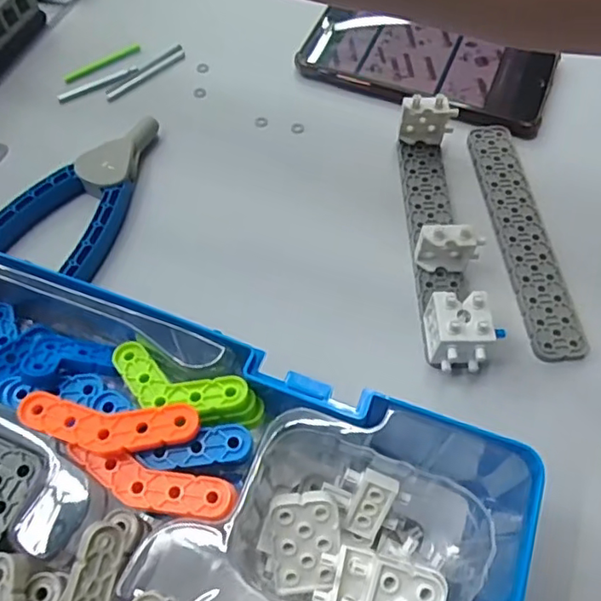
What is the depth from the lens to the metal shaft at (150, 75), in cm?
37.7
